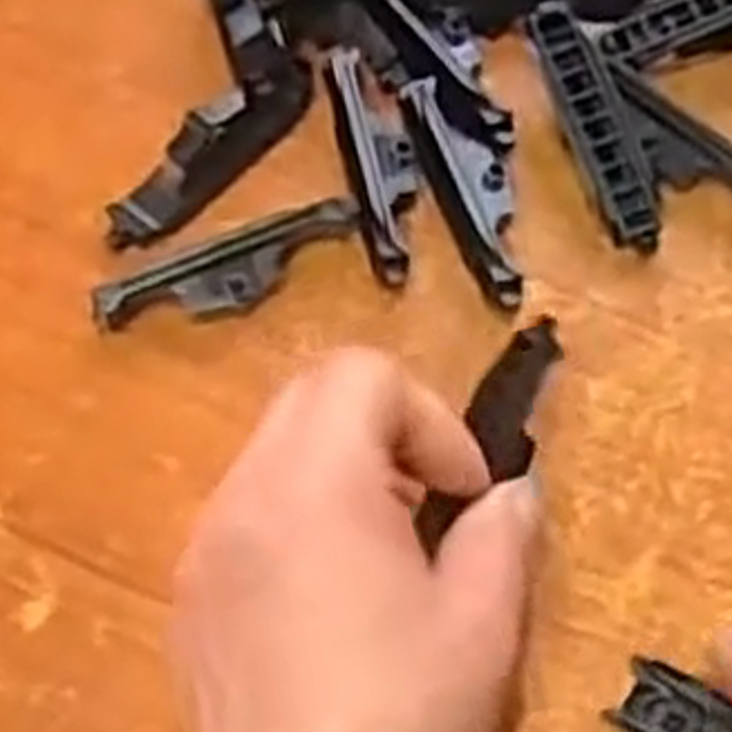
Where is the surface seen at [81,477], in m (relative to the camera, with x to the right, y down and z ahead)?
(-0.080, 0.032, 0.459)

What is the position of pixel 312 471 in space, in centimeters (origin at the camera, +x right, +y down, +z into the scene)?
(-1.2, 2.4, 35.9)

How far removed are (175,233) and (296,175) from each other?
4.4 centimetres

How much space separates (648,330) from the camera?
1.541ft

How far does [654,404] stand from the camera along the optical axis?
0.458 meters

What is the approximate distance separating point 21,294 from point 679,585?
21.1 centimetres

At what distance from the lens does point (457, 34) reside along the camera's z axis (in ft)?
1.669

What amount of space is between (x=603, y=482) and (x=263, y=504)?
5.16 inches

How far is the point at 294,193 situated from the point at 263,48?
1.77 inches

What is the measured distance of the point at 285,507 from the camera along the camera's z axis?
0.352m

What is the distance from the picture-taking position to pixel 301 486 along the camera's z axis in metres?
0.355

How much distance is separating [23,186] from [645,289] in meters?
0.191

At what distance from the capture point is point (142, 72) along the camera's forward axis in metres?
0.518

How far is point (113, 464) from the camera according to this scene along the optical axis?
460mm

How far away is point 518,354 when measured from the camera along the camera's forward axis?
417 millimetres

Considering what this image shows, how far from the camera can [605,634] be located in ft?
1.405

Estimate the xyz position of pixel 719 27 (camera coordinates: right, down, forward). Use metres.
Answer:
(0.111, -0.106, 0.505)
